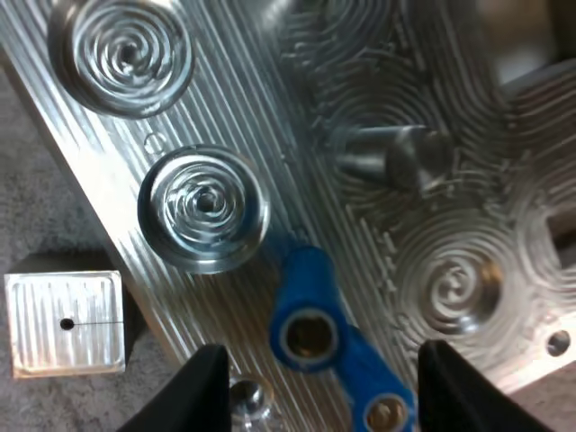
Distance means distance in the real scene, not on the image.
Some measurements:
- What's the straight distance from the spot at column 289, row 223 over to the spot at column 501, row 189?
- Around 73 mm, point to point.
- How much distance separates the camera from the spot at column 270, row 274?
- That's 179 mm.
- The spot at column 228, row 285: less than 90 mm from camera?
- no
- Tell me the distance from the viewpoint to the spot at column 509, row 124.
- Roughly 182 mm from the viewpoint.
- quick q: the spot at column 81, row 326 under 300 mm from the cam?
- yes
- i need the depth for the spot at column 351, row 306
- Roughly 186 mm from the viewpoint.
